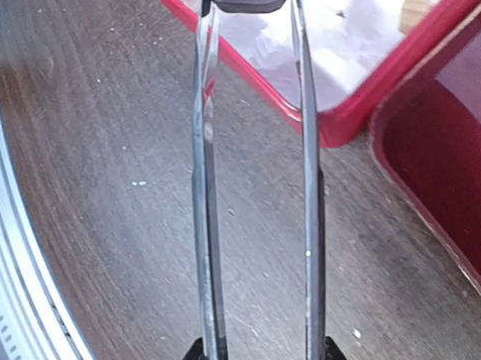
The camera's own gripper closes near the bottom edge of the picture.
Which way in the onboard image, up or down, gets the tool pointing at the white insert at 355,45? Reply in plain English.

The answer is up.

How far ahead of your fingertips is the dark red tray at 456,161, counting only the way the gripper faces? Roughly is fine. Reply in plain English.

That'd be 10 centimeters.

I need the approach-axis distance from the fingertips to the white insert at 355,45. Roughly is fine. Reply in plain English.

Roughly 13 centimeters ahead of the tips.

Determine whether the white insert at 355,45 is positioned to the right of the gripper in the frame.

yes

